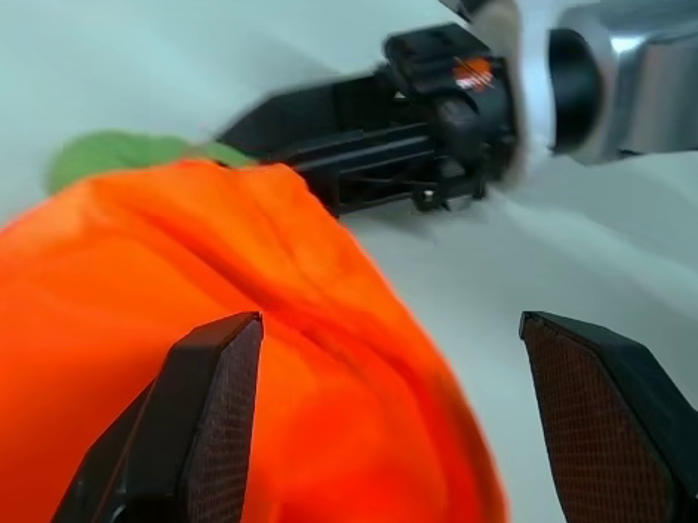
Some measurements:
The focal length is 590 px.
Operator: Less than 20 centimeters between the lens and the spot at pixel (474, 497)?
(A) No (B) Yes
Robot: B
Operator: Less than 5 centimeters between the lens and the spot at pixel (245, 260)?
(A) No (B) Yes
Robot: A
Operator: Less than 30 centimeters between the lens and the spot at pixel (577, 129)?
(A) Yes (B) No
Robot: A
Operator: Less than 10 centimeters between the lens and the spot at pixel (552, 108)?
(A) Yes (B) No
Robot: B
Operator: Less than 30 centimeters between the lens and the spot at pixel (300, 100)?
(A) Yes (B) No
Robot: A
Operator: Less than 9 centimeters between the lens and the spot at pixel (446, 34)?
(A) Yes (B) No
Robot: B
